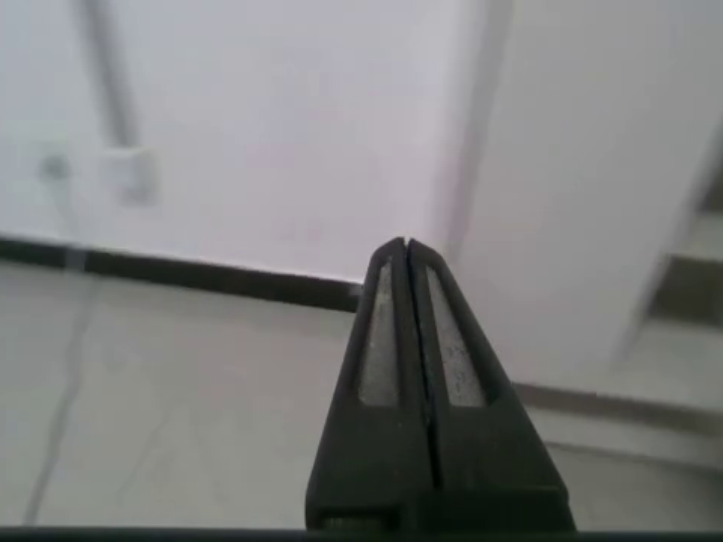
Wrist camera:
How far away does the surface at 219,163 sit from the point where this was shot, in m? 0.726 meters
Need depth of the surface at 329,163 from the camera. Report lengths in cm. 70.5 centimeters
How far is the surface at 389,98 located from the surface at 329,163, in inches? 4.9 inches
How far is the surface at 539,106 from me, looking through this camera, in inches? 16.2 inches
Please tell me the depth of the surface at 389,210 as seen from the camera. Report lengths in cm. 73.2 centimeters
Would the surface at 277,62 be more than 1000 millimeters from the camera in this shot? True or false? False
